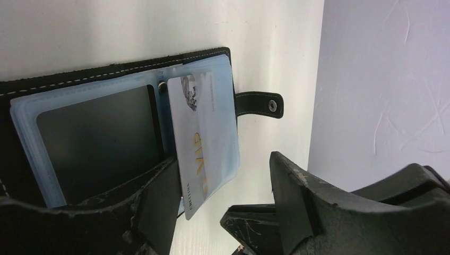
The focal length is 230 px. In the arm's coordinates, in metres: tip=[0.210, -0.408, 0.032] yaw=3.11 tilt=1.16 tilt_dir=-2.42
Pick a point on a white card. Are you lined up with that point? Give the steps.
White card: pixel (204, 115)
Spot straight below the gripper: (206, 153)
Gap right in the image ≈ -0.002 m
Gap up in the image ≈ 0.026 m
Image right, in the arm's axes = (cos(yaw), sin(yaw)) = (cos(3.11), sin(3.11)) = (-1.000, 0.032)
Image up, in the arm's axes = (-sin(yaw), cos(yaw)) = (-0.032, -1.000)
Move = gap right * image right + gap up * image up = -0.002 * (-1.000, 0.032) + 0.026 * (-0.032, -1.000) = (0.001, -0.026) m
New position = tip + move = (0.210, -0.408) + (0.001, -0.026) = (0.211, -0.434) m
Distance to move = sqrt(0.001^2 + (-0.026)^2) = 0.026 m
Lined up (within 0.02 m)? 0.026 >= 0.02, so no
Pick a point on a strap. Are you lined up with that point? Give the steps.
Strap: pixel (263, 103)
Spot straight below the gripper: (206, 153)
Gap right in the image ≈ 0.059 m
Gap up in the image ≈ 0.030 m
Image right, in the arm's axes = (cos(yaw), sin(yaw)) = (cos(3.11), sin(3.11)) = (-1.000, 0.032)
Image up, in the arm's axes = (-sin(yaw), cos(yaw)) = (-0.032, -1.000)
Move = gap right * image right + gap up * image up = 0.059 * (-1.000, 0.032) + 0.030 * (-0.032, -1.000) = (-0.060, -0.028) m
New position = tip + move = (0.210, -0.408) + (-0.060, -0.028) = (0.150, -0.436) m
Distance to move = sqrt((-0.060)^2 + (-0.028)^2) = 0.066 m
Lined up (within 0.02 m)? 0.066 >= 0.02, so no
